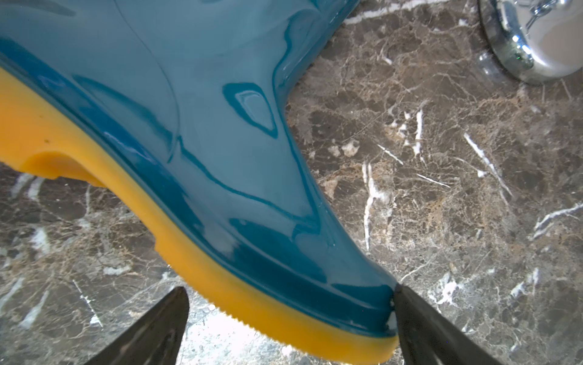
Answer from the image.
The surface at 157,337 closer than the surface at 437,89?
yes

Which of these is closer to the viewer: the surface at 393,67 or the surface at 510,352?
surface at 393,67

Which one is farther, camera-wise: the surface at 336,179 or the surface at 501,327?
surface at 501,327

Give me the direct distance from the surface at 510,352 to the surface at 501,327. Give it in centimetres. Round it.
3

